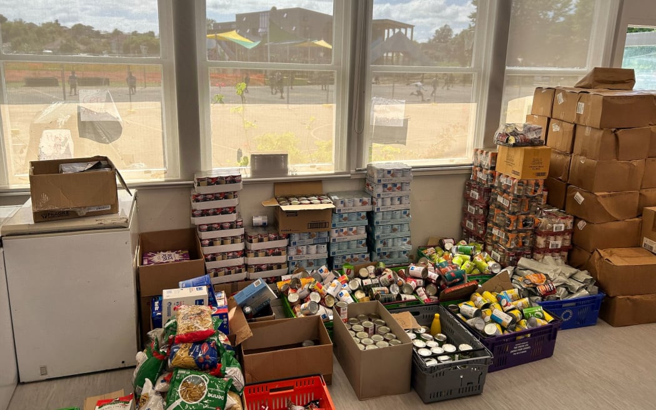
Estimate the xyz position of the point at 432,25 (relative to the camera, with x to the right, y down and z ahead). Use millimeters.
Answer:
(888, -1519, 4164)

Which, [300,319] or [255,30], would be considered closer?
[300,319]

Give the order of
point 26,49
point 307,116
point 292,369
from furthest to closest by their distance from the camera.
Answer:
point 307,116
point 26,49
point 292,369

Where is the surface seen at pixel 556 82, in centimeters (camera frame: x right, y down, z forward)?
(214, -115, 461)

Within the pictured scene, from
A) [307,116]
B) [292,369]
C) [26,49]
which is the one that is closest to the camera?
[292,369]

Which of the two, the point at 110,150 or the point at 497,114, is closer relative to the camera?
the point at 110,150

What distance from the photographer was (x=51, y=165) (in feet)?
9.48

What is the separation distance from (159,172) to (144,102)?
1.76 feet

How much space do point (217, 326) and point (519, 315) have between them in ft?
6.33

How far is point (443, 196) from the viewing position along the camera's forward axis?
4520mm

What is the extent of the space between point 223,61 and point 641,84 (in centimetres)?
425

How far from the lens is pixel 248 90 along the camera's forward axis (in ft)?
12.5

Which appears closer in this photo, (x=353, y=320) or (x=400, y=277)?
(x=353, y=320)

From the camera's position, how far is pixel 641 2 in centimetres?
458

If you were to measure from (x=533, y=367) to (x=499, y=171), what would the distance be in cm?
161

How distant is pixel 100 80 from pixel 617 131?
382 cm

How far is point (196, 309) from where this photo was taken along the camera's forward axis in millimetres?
2438

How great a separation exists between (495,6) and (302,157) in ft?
6.87

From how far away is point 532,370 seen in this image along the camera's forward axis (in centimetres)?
305

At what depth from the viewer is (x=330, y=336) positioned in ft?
10.6

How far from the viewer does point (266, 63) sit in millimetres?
3816

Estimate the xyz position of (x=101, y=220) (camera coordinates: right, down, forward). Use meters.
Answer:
(-1.27, 0.09, 2.76)

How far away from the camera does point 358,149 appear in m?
4.18
